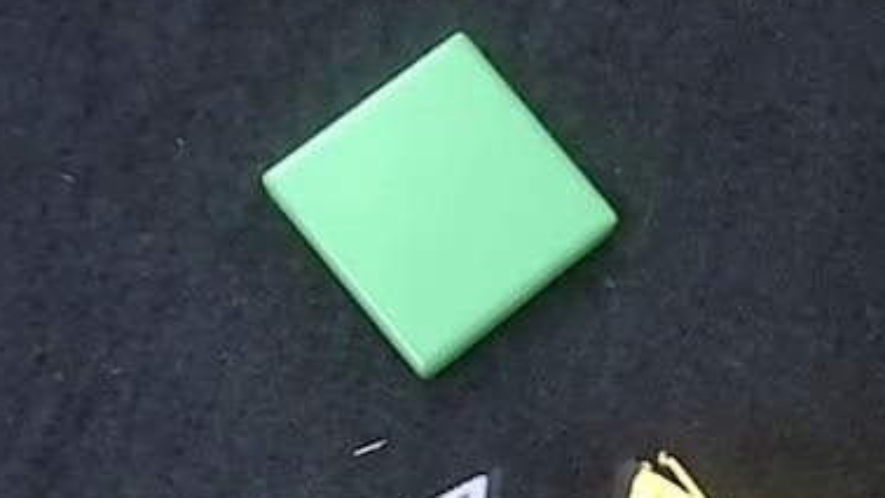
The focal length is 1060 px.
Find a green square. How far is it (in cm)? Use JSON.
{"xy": [441, 206], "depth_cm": 14.0}
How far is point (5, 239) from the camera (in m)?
0.142
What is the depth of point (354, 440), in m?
0.143
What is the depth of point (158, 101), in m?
0.146
